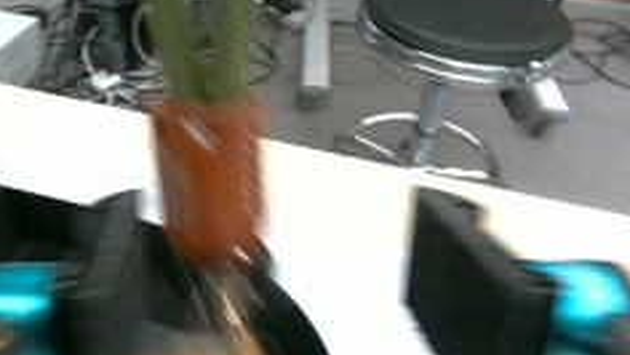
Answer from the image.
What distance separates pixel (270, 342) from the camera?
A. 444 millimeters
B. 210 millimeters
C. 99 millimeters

B. 210 millimeters

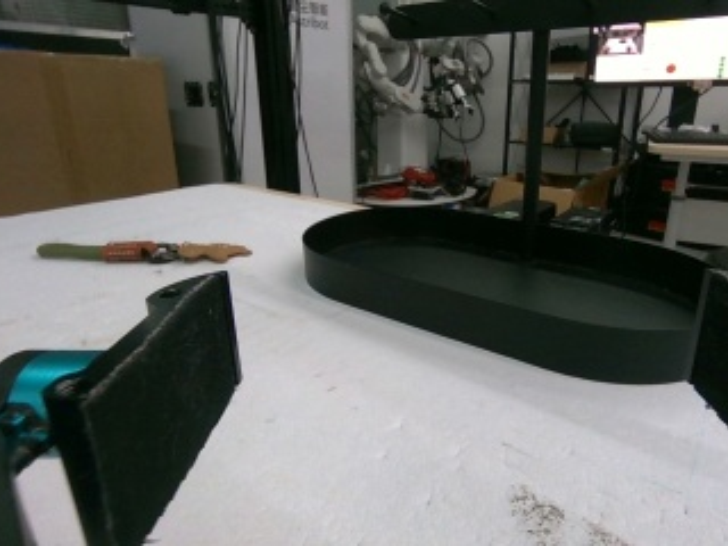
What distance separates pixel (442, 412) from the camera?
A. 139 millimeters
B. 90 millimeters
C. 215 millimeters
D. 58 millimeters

C. 215 millimeters

